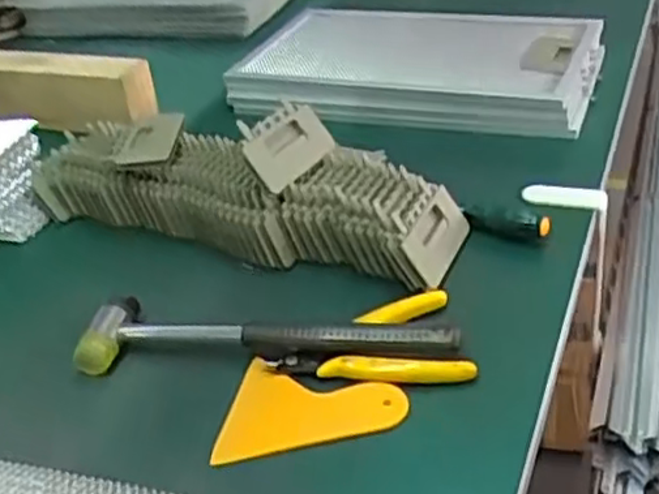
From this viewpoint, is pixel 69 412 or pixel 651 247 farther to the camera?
pixel 651 247

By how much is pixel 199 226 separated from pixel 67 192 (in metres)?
0.126

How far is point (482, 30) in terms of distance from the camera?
34.56 inches

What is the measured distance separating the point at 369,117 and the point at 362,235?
25.3 cm

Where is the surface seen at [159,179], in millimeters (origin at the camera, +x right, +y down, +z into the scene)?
(-129, -52, 630)

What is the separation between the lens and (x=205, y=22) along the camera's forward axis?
3.512 feet

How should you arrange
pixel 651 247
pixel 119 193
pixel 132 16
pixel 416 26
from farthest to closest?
pixel 132 16
pixel 416 26
pixel 651 247
pixel 119 193

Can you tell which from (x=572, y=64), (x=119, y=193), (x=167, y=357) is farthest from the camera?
(x=572, y=64)

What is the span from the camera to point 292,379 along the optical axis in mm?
493

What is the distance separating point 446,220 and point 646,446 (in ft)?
0.719

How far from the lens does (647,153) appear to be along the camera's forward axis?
0.932 meters

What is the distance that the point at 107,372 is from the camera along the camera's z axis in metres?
0.520

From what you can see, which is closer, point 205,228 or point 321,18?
point 205,228

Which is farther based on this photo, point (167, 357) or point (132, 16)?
point (132, 16)

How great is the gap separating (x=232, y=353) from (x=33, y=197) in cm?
26.1

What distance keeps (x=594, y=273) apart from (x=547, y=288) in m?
0.081

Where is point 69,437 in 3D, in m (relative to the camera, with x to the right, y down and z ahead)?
(-0.167, 0.122, 0.528)

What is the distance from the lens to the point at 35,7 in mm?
1138

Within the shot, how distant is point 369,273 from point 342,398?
0.119 metres

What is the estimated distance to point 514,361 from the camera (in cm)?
63.7

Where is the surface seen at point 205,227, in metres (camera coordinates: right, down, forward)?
(-0.093, -0.015, 0.619)

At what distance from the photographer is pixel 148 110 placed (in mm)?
786

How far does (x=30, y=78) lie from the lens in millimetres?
831
